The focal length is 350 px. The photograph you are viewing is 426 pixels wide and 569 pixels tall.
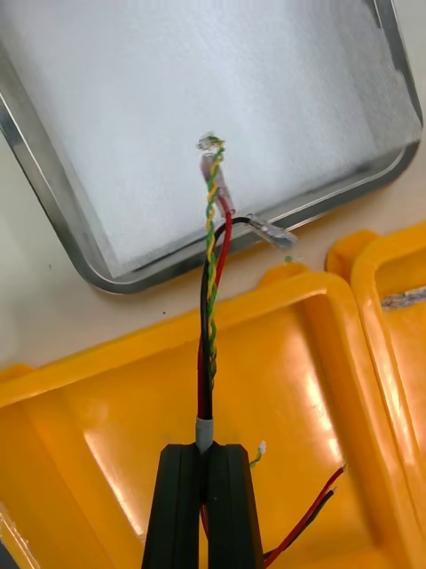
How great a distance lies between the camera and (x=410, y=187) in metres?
0.27

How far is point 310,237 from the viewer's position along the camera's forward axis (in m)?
0.28

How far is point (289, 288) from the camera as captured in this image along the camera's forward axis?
22.0 centimetres

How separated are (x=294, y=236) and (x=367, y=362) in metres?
0.11

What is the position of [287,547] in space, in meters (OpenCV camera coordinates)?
(0.083, 0.266, 0.351)

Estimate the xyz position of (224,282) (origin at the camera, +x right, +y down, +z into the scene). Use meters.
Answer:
(0.015, -0.002, 0.289)

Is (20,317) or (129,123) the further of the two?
(20,317)

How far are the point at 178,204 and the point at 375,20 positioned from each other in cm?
17.1

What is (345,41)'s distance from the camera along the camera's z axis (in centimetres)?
24.1

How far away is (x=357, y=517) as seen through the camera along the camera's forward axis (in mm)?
347

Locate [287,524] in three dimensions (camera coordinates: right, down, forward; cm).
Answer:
(8.2, 24.0, 34.6)

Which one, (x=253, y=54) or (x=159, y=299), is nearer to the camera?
(x=253, y=54)

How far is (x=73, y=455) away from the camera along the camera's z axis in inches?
12.70

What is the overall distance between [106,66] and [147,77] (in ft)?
0.10

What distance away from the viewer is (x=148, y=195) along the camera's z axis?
26.4 centimetres

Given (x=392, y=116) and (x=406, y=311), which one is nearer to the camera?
(x=392, y=116)

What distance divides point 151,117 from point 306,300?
18.3 cm

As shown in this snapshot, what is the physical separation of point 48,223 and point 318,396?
0.892ft

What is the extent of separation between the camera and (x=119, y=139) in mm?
255

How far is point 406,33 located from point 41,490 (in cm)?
46.2

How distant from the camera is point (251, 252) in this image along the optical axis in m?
0.28
